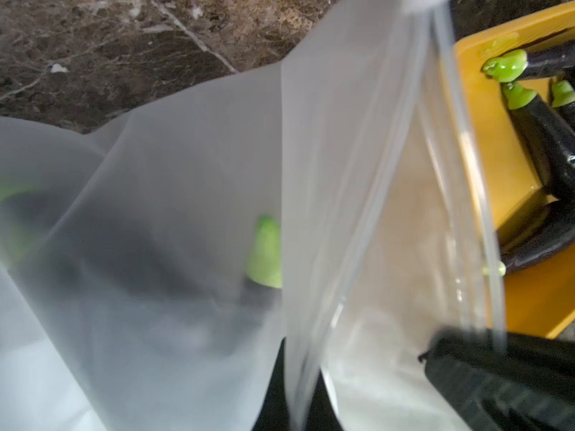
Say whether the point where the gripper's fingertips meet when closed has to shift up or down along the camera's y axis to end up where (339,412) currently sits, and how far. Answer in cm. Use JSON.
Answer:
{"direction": "down", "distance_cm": 11.2}

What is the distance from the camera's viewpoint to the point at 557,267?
0.784 ft

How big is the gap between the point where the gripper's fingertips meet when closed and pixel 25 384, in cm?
17.6

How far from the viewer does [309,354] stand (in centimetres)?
8.3

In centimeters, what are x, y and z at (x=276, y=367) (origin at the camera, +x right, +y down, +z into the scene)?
(-0.3, 4.5, 7.7)

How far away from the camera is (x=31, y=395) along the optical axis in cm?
15.3

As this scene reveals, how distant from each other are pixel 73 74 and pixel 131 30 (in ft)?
0.161

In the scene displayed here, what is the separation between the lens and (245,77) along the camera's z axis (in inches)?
8.05

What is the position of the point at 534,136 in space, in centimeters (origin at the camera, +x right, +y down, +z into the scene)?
(23.7, -7.1, 22.4)

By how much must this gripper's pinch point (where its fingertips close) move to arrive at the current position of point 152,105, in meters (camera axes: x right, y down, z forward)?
(-0.104, -0.126, 0.086)

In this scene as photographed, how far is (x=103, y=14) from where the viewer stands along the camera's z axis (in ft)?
0.554

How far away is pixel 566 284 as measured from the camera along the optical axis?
22.3 cm

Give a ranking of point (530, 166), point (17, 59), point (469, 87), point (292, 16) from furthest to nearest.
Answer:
point (530, 166), point (469, 87), point (292, 16), point (17, 59)

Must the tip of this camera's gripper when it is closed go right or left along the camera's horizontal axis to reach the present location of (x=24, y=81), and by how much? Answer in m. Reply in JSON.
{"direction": "left", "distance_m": 0.174}

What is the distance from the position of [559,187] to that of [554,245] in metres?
0.055

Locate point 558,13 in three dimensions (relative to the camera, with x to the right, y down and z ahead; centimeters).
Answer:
(19.5, -13.5, 16.5)

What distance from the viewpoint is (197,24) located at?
186 millimetres

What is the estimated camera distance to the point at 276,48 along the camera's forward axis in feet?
0.667

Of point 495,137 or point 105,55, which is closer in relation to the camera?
point 105,55

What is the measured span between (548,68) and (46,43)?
0.405 metres

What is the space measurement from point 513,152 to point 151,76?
13.63 inches

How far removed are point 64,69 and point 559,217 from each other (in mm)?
437

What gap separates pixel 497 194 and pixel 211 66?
0.301 meters

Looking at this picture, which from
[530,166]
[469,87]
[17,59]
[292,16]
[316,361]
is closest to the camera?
[316,361]

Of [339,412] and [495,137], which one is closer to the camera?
[339,412]

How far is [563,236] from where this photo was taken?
0.747 ft
